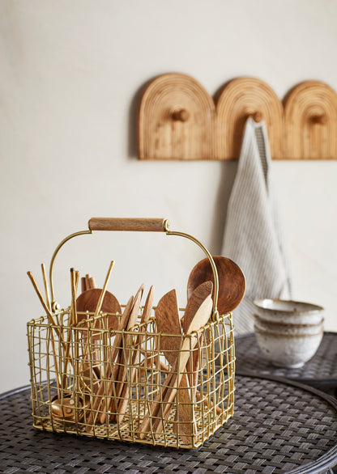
How far from the hanging dish towel near (256,228) is the wooden cooking utensil near (172,354)?
(1) 1.02m (2) 0.69m
(1) 1.02m
How far from the small ceramic bowl near (288,311) is the gold wire basket near (131,370)?
(1) 1.31m (2) 0.50m (3) 0.81m
(2) 0.50m
How far from pixel (138,166) is pixel (134,137)?
(1) 0.03m (2) 0.07m (3) 0.01m
(2) 0.07m
How far from pixel (281,279) is pixel (93,170)?
(1) 2.09m (2) 0.57m (3) 0.30m (4) 1.10m
(2) 0.57m
In this photo, does pixel (134,137) lie less than 4.1m from the point the shot was taken from?
(1) Yes (2) No
(1) Yes
